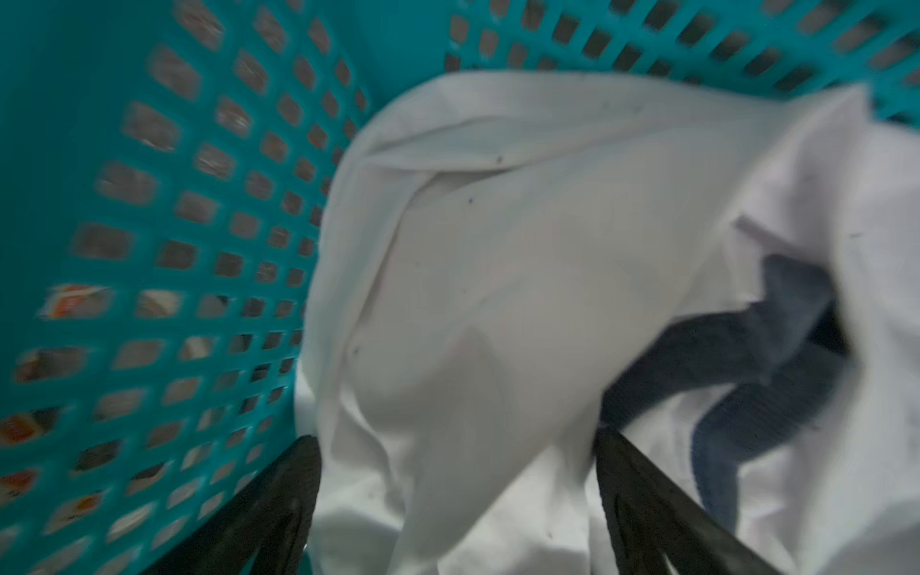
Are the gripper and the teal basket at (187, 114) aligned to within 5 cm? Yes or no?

No.

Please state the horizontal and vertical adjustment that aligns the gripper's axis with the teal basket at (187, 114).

Left: 6.0 cm, then up: 8.6 cm.

